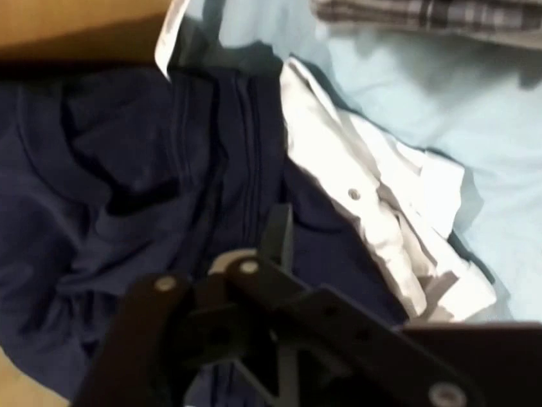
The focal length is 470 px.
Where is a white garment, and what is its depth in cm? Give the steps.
Location: (389, 183)
Opposite edges: (299, 62), (485, 306)
Size in pixels = √((485 − 299)² + (306 − 62)²) = 307 px
Real size ≈ 20.8 cm
Distance from the camera = focal length × real size ÷ size in pixels = 470 × 20.8 ÷ 307 = 31.8 cm
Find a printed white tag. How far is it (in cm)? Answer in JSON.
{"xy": [166, 40], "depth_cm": 25.7}
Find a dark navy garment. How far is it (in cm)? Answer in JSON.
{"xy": [117, 170], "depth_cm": 26.1}
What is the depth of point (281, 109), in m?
0.308
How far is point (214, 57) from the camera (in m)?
0.302
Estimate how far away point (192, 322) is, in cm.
10.8
